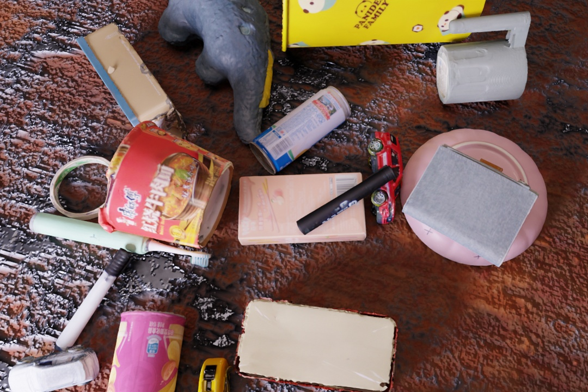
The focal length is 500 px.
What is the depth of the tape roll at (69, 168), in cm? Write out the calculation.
Opposite edges: (83, 156), (83, 220)
Actual span across the line of sight ~ 8.2 cm
Span in the image = 220 - 156 = 64 px
Distance = focal length * actual span / span in the image = 500 * 8.2 / 64 = 64.1 cm
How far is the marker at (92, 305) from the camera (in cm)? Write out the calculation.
Opposite edges: (126, 251), (59, 350)
Actual span across the line of sight ~ 13.8 cm
Span in the image = sqrt((126 - 59)**2 + (350 - 251)**2) = 120 px
Distance = focal length * actual span / span in the image = 500 * 13.8 / 120 = 57.5 cm
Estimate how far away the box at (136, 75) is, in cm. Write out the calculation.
Opposite edges: (104, 26), (180, 137)
Actual span across the line of sight ~ 17.8 cm
Span in the image = sqrt((180 - 104)**2 + (137 - 26)**2) = 135 px
Distance = focal length * actual span / span in the image = 500 * 17.8 / 135 = 65.9 cm
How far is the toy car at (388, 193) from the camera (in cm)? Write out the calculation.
Opposite edges: (381, 131), (388, 223)
Actual span across the line of sight ~ 11.8 cm
Span in the image = sqrt((388 - 381)**2 + (223 - 131)**2) = 92 px
Distance = focal length * actual span / span in the image = 500 * 11.8 / 92 = 64.1 cm
